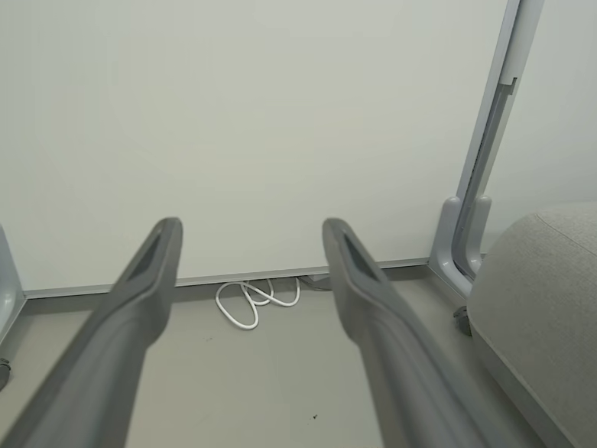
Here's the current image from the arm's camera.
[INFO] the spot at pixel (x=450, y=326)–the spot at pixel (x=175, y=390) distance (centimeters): 57.7
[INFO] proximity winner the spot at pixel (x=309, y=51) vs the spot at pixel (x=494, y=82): spot at pixel (x=309, y=51)
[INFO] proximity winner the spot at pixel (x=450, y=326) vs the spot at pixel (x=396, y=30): spot at pixel (x=396, y=30)
